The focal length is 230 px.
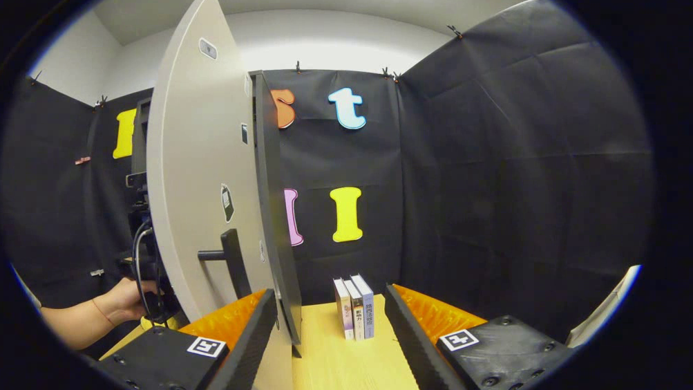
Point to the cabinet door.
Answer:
(193, 164)

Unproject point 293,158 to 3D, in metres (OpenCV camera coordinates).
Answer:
(-0.250, -0.199, 1.009)

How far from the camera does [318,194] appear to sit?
1.05 metres

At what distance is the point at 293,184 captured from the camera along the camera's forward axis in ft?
3.34

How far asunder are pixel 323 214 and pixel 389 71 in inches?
43.33

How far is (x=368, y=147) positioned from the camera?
1118mm

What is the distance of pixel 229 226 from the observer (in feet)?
0.76

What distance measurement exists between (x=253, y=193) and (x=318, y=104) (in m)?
0.83

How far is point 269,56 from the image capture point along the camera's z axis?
3.319 feet

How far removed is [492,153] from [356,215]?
0.71 m

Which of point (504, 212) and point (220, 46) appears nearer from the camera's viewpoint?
point (220, 46)

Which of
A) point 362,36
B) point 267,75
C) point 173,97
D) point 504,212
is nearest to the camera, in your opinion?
point 173,97

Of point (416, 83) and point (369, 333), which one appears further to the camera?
point (416, 83)

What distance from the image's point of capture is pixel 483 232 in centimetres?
67.8

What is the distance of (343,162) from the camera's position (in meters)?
1.08

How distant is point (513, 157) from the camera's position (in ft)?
1.76

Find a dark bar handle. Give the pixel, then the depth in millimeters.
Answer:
[227,256], 139 millimeters

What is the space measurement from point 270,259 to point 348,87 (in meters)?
1.08

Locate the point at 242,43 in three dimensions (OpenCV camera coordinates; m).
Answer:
(-0.612, -1.074, 0.948)
